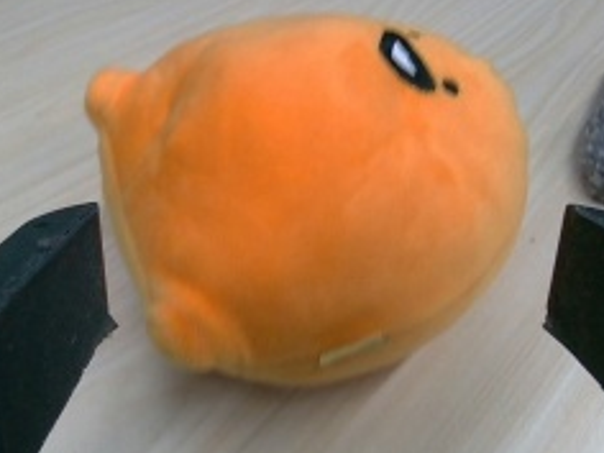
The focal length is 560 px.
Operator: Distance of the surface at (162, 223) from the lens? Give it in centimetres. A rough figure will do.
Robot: 15 centimetres
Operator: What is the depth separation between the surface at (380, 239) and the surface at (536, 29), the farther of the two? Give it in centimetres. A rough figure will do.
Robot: 24 centimetres
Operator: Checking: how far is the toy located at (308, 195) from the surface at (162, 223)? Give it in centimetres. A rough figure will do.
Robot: 4 centimetres
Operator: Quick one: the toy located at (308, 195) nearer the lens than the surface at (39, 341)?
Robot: no
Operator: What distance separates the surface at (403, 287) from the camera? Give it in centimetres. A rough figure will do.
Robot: 15 centimetres
